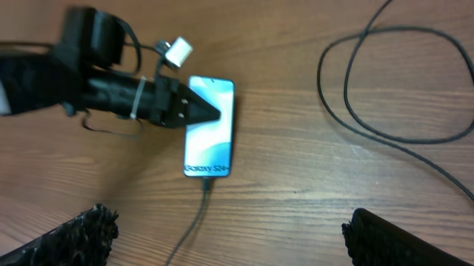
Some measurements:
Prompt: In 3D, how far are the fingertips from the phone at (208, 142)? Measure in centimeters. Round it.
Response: about 31 cm

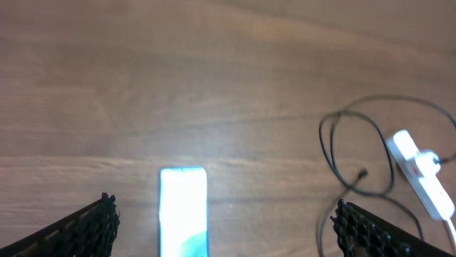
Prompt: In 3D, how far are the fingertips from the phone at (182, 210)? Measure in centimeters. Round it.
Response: about 31 cm

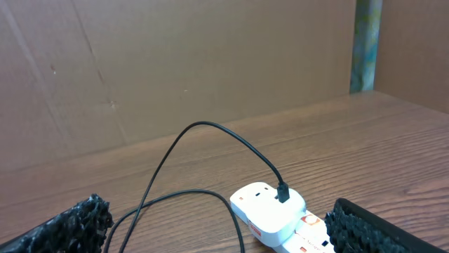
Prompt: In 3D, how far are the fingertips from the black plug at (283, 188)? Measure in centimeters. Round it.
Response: about 18 cm

